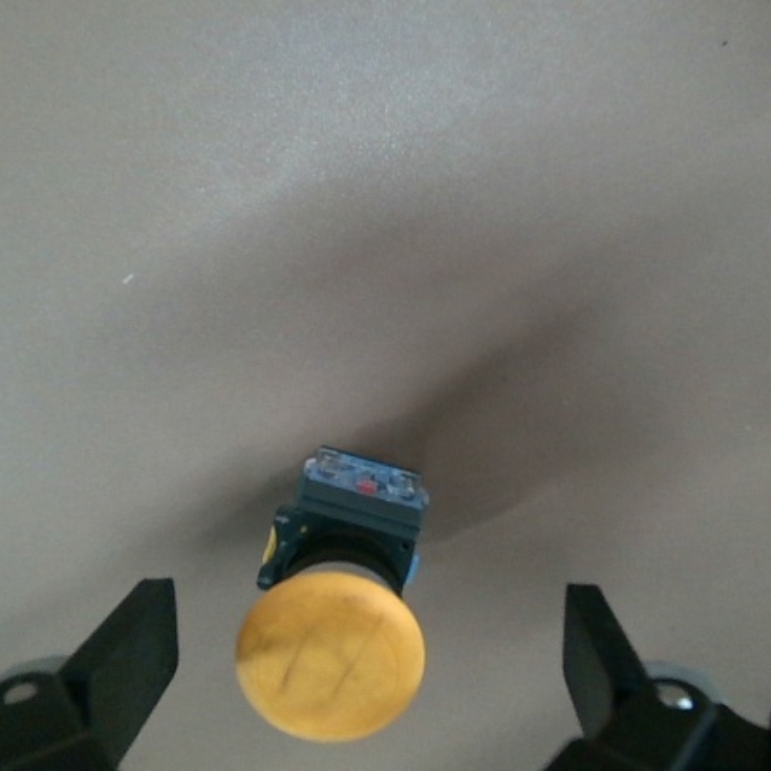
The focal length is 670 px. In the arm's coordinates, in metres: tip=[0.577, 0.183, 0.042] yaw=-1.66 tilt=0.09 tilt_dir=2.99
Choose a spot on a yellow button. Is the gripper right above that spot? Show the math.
Yellow button: at (331, 650)
Spot straight below the gripper: (376, 602)
Error right in the picture ≈ -0.007 m
Error up in the picture ≈ 0.007 m, after correcting for the viewing angle (in raw pixels, the point is below the landing spot)
Picture right, in the arm's axes = (cos(yaw), sin(yaw)) = (cos(-1.66), sin(-1.66)) = (-0.089, -0.996)
Picture up, in the arm's axes = (-sin(yaw), cos(yaw)) = (0.996, -0.089)
Move = error right · picture right + error up · picture up = -0.007 · (-0.089, -0.996) + 0.007 · (0.996, -0.089) = (0.008, 0.006) m
Goal = tip + move = (0.577, 0.183) + (0.008, 0.006) = (0.585, 0.189) m
Length of the move = √(0.008² + 0.006²) = 0.010 m
Lined up (within 0.02 m)? 0.010 < 0.02, so yes
